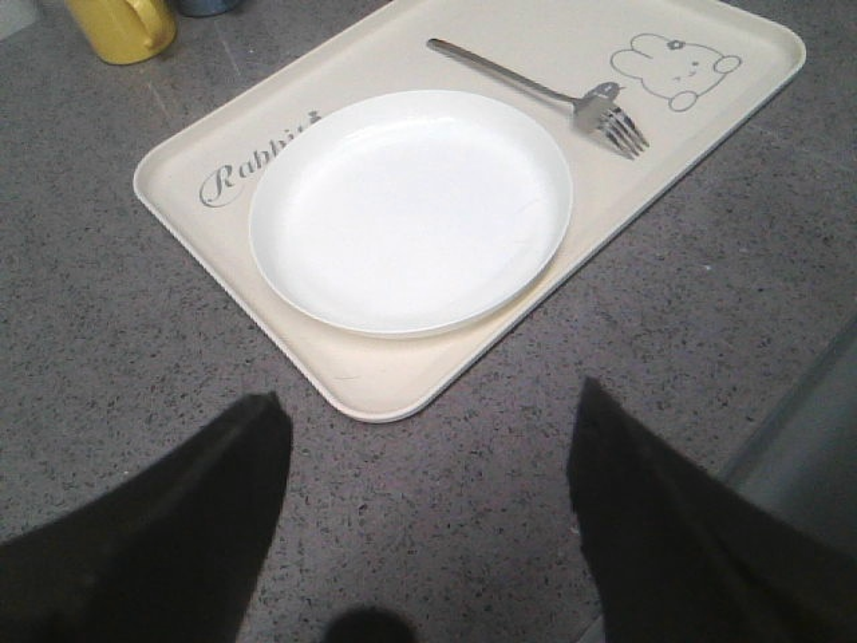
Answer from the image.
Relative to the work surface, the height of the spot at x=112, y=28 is 3.2 cm.
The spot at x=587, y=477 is 17.8 cm above the work surface.
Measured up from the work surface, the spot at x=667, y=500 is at 20.1 cm.
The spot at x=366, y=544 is 0.0 cm above the work surface.
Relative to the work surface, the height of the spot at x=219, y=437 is 20.3 cm.
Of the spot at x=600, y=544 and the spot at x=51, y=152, the spot at x=51, y=152 is lower.
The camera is 28.8 cm above the work surface.
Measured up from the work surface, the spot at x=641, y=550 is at 19.2 cm.
